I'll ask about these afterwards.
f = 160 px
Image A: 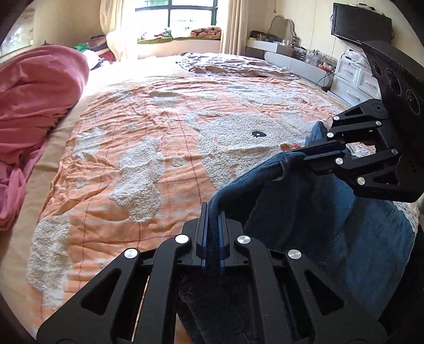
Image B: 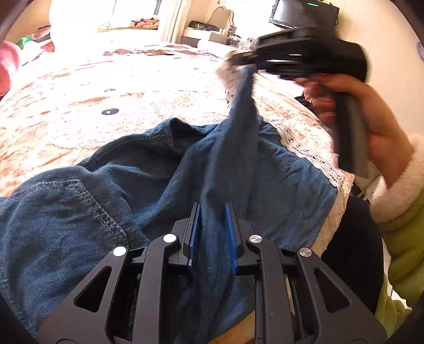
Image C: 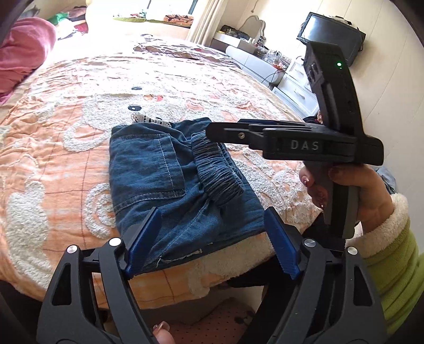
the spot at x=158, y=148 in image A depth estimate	277 mm.
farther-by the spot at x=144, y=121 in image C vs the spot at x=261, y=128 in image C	116 mm.
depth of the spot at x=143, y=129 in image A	327 mm.
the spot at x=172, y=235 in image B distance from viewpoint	76 mm.
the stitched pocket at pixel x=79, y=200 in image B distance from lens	79 mm.
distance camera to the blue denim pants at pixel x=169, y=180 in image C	155 mm.
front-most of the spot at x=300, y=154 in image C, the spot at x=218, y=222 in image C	The spot at x=300, y=154 in image C.
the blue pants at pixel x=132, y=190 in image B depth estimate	112 mm.
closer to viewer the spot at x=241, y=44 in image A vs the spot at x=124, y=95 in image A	The spot at x=124, y=95 in image A.
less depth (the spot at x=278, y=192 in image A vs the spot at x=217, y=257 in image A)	The spot at x=217, y=257 in image A.
